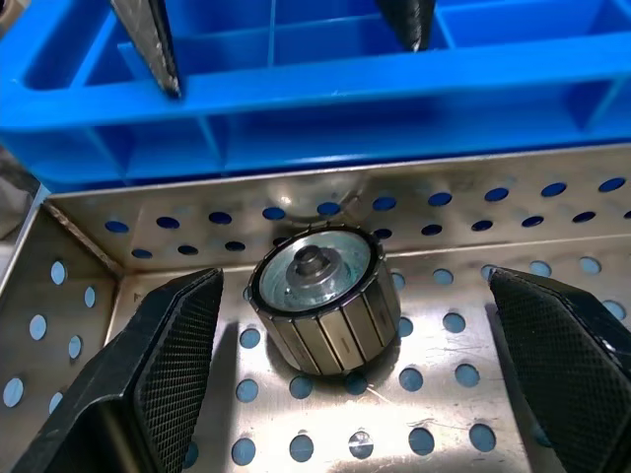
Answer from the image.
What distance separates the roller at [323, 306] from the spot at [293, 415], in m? 0.034 m
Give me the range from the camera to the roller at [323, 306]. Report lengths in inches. 3.3 in
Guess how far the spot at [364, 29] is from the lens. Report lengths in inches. 5.1 in
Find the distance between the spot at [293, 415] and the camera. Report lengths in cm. 9.9 cm
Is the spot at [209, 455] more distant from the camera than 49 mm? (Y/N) Y
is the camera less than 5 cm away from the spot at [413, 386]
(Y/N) N
